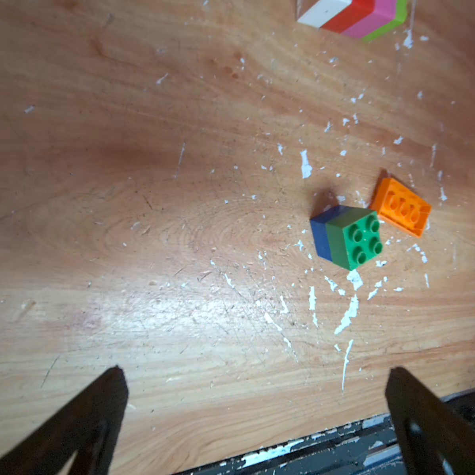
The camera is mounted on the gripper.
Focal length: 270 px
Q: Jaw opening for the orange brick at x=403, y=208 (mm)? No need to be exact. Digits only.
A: 32
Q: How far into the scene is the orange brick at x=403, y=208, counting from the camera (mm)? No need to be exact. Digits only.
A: 244
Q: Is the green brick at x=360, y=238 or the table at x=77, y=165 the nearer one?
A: table
